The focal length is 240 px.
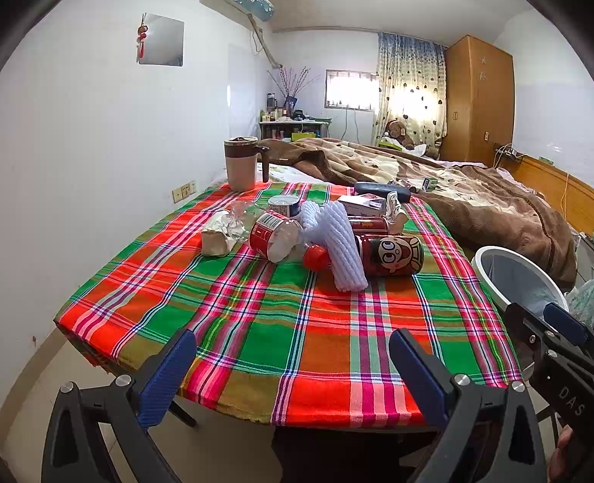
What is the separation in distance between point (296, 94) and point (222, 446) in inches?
126.80

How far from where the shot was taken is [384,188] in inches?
21.40

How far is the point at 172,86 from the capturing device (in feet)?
3.593

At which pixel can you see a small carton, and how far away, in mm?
(363, 204), 355 mm

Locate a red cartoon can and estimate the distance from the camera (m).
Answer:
(390, 256), 0.258 m

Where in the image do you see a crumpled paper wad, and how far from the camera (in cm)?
(219,238), 31.3 cm

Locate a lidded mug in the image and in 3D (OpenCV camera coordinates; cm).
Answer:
(242,162), at (-13.4, -19.5, 54.6)

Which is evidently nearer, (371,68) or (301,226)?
(301,226)

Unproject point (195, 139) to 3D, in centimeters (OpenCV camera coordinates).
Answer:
(-72.4, -75.1, 147.3)

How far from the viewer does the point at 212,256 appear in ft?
1.036

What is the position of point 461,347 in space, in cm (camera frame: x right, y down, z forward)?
(16.7, 10.2, 17.6)

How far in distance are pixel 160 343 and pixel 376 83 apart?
3.095 meters

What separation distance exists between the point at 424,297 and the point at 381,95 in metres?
2.792

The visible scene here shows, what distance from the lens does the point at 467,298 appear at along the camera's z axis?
238 millimetres

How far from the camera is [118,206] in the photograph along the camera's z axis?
3.181ft

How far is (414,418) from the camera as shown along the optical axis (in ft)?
0.378

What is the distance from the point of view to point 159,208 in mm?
1277

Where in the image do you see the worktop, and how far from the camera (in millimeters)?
(297, 338), 198 millimeters

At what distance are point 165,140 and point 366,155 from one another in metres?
1.310

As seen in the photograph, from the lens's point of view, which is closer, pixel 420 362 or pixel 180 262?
pixel 420 362

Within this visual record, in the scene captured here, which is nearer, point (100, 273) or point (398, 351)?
point (398, 351)

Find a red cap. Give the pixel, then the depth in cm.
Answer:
(316,257), 26.4 cm

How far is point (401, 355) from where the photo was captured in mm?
88
